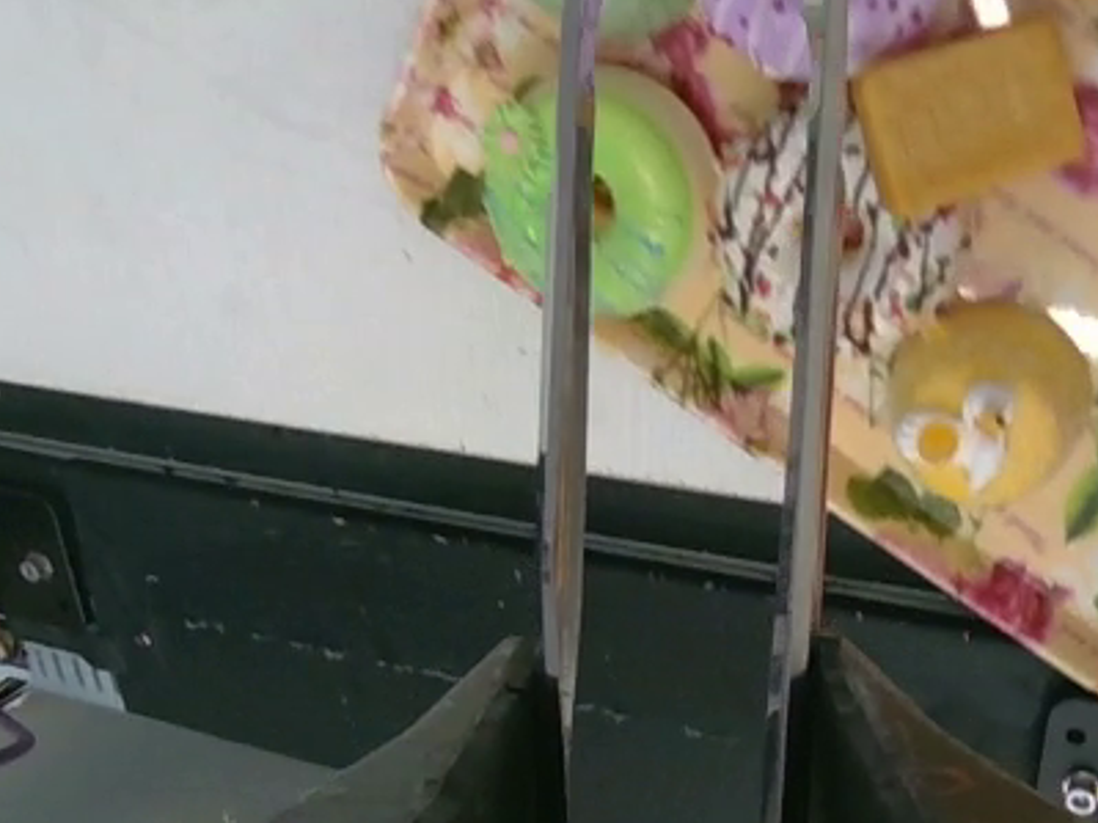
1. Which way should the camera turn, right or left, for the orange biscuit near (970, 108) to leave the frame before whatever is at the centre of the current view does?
left
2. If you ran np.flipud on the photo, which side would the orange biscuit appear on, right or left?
right
